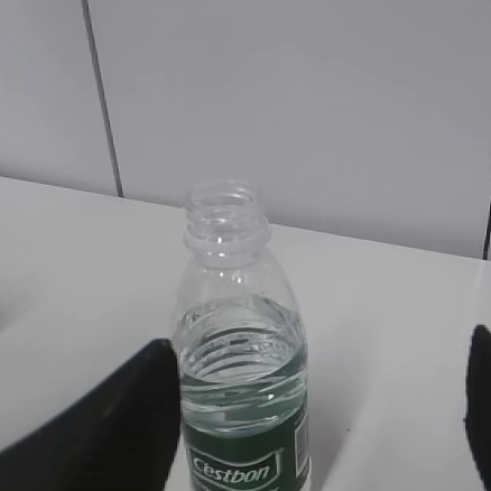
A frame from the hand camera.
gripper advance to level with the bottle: 8.8 centimetres
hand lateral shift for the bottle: left 3.3 centimetres
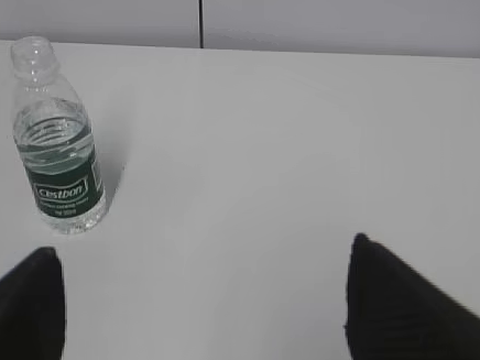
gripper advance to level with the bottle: 28.9 centimetres
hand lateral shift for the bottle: left 11.2 centimetres
